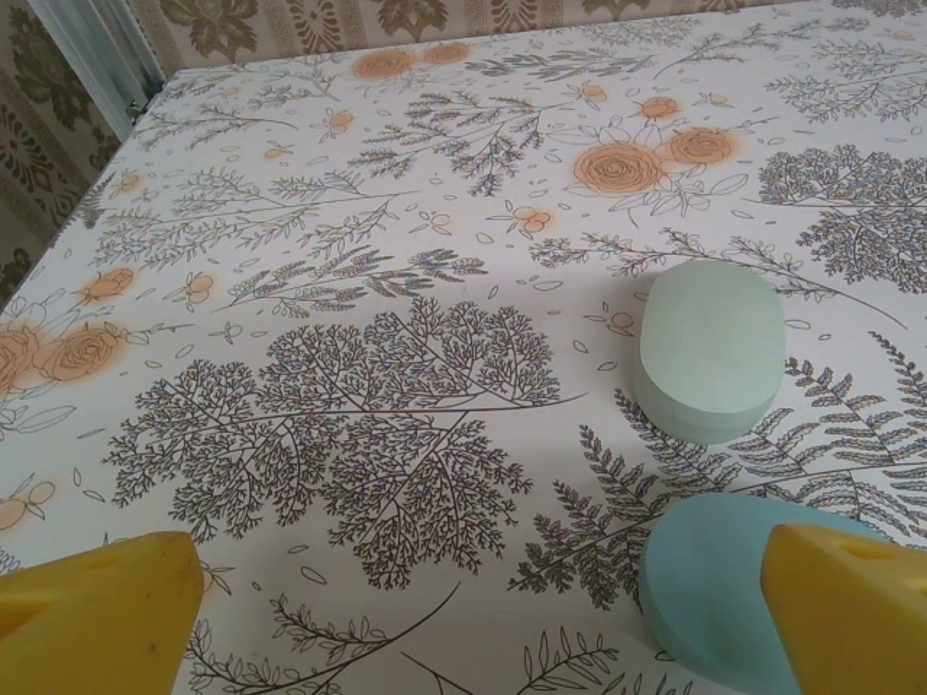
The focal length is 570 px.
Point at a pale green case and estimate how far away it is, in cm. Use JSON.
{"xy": [711, 349], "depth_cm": 16.2}
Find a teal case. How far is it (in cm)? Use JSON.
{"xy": [711, 601], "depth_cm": 12.1}
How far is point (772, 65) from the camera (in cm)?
30.1
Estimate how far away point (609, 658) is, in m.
0.14
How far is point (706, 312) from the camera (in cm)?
17.0
